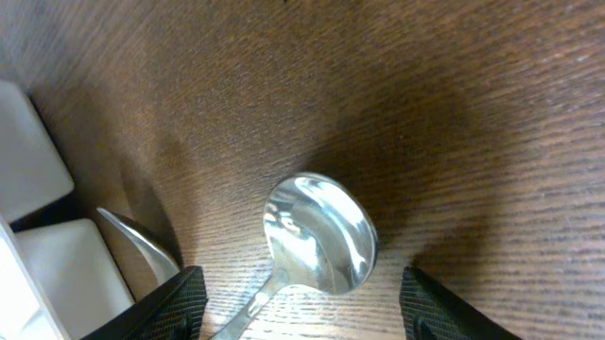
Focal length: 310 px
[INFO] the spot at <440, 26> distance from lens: 0.072 m
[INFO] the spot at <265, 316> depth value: 0.145 m
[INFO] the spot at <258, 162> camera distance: 0.117 m
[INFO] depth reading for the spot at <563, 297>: 0.076 m
